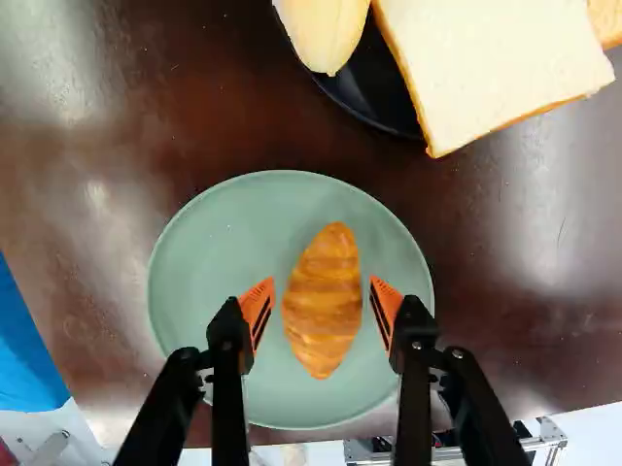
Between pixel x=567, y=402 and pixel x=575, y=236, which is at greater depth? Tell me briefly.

Between pixel x=567, y=402 and pixel x=575, y=236, the greater distance from the camera belongs to pixel x=567, y=402.

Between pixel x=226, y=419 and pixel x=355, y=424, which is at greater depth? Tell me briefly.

Between pixel x=226, y=419 and pixel x=355, y=424, the greater distance from the camera belongs to pixel x=355, y=424.

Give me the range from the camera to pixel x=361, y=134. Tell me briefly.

The z-distance from the camera to pixel x=361, y=134 is 18.2 centimetres.

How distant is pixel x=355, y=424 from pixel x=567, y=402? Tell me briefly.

The straight-line distance between pixel x=567, y=402 and pixel x=355, y=424 is 24.5 centimetres.

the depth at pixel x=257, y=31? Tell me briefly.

Pixel x=257, y=31 is at a depth of 16.5 centimetres.

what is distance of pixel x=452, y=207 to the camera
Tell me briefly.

The camera sees pixel x=452, y=207 at a depth of 19.5 centimetres.

